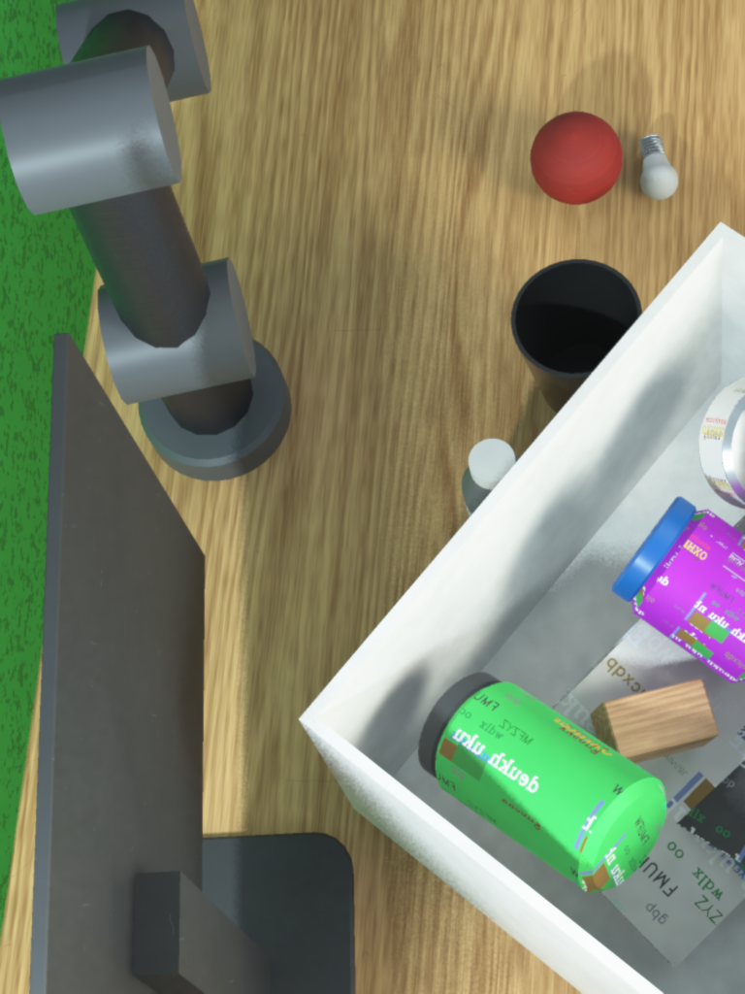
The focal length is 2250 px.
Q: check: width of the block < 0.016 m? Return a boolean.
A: False
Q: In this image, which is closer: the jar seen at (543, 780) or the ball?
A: Of the jar seen at (543, 780) and the ball, nearest the camera position is the jar.
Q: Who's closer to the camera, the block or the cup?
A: Of the block and the cup, the lower depth value goes to the block.
